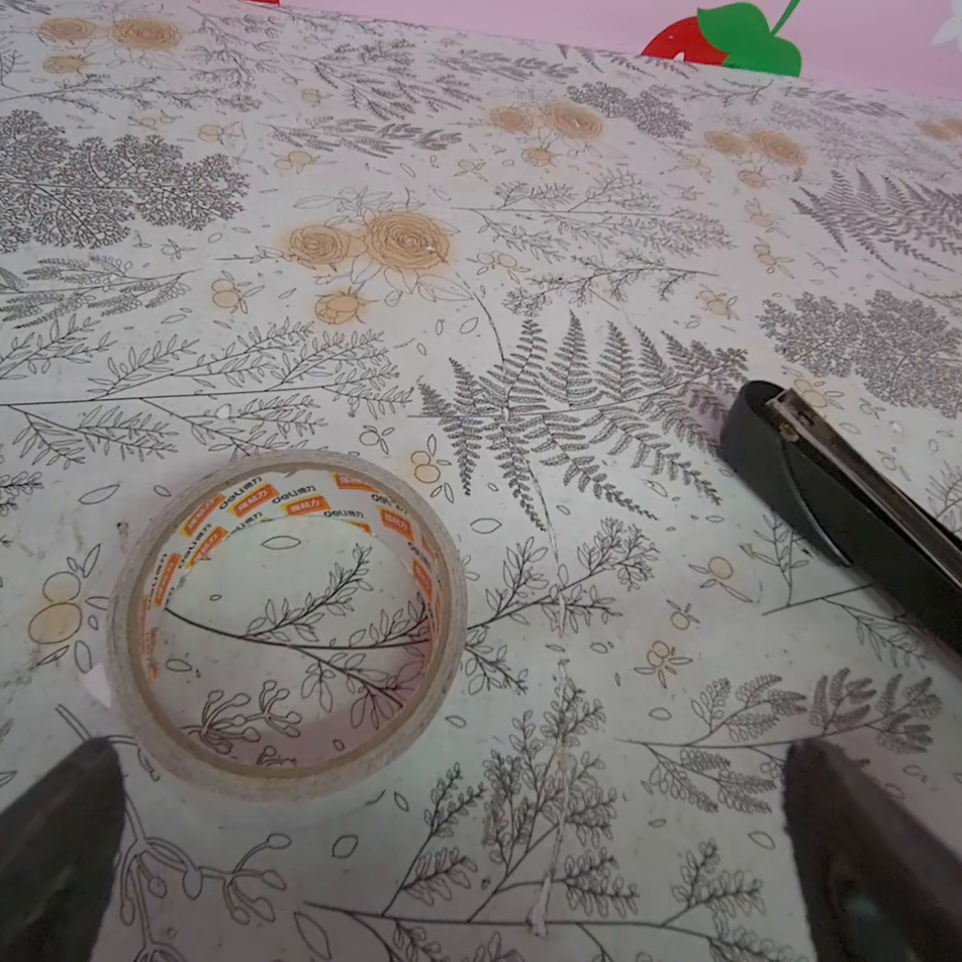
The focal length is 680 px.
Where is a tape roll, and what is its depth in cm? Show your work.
Position in the image: (275, 704)
Opposite edges: (167, 516), (411, 743)
Apparent size = √((411 − 167)² + (743 − 516)²) = 333 px
Actual size ≈ 8.6 cm
Depth = focal length × actual size ÷ apparent size = 680 × 8.6 ÷ 333 = 17.6 cm
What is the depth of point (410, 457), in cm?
24.3
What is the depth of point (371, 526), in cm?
21.9
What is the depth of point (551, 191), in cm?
37.4
